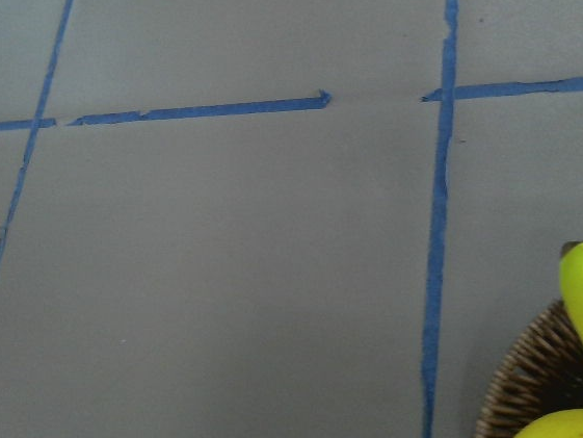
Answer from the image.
pixel (210, 408) depth (from camera): 33cm
pixel (371, 269) depth (from camera): 32cm
pixel (385, 122) depth (from camera): 34cm
pixel (343, 220) depth (from camera): 33cm
pixel (579, 144) depth (from camera): 29cm
